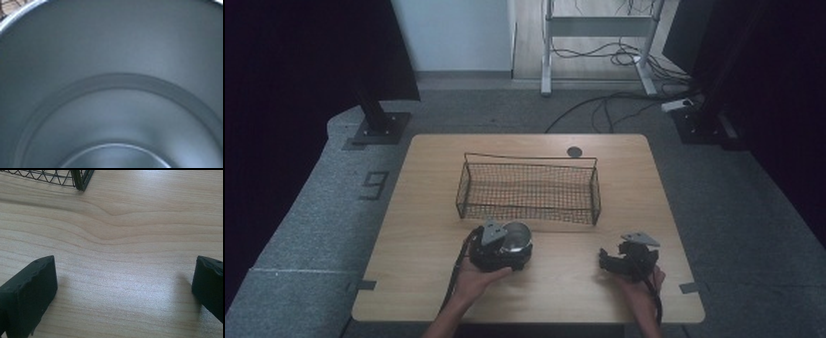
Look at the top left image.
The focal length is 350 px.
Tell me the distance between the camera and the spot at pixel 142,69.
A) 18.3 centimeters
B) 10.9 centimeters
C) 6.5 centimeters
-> B
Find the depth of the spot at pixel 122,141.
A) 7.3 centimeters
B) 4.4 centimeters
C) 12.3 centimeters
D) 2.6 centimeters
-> C
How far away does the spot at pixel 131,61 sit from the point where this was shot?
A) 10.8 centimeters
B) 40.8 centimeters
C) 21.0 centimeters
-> A
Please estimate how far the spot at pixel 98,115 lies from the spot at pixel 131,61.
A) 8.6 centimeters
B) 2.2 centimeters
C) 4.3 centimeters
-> B
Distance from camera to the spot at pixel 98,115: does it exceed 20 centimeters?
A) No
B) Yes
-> A
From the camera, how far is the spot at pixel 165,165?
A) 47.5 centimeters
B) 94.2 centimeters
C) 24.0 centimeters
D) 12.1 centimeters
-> D
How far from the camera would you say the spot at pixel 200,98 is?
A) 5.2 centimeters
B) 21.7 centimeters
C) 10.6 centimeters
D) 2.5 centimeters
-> C
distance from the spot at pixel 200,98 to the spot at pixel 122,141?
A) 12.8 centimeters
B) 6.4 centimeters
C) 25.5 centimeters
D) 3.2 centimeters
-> D
